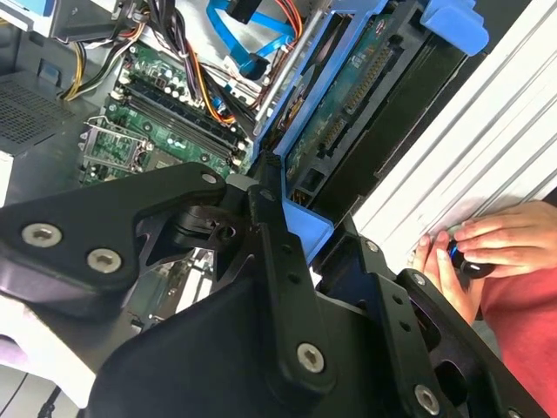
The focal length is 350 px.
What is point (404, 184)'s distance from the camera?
0.459 m

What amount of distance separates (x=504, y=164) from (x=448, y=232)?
11.3cm

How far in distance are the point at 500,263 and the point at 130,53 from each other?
0.502m

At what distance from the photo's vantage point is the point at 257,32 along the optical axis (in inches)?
14.60

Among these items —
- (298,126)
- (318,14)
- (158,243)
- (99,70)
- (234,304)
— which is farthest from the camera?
(99,70)

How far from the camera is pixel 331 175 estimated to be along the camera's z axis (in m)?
0.126

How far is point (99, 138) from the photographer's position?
16.27 inches

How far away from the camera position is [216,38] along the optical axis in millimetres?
375

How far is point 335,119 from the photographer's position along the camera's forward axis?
0.120 m

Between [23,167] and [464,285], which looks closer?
[23,167]

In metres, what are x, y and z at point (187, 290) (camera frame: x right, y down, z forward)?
(-0.122, 0.114, 0.473)

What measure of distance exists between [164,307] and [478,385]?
397 millimetres

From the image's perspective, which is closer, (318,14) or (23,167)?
(318,14)

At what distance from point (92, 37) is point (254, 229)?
0.265 metres

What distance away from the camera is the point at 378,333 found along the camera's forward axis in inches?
3.26

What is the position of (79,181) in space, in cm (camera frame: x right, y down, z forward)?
(-25.8, -3.4, 44.9)

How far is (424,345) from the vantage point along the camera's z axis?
0.080 m

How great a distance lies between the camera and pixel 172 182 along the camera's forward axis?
3.86 inches

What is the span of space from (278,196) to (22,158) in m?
0.280

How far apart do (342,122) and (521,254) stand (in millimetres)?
417

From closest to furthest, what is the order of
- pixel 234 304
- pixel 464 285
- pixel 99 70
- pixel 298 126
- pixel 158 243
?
pixel 234 304
pixel 158 243
pixel 298 126
pixel 99 70
pixel 464 285

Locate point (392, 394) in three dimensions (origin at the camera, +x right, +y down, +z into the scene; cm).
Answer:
(2.3, 3.7, 6.8)

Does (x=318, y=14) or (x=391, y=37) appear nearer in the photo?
(x=391, y=37)
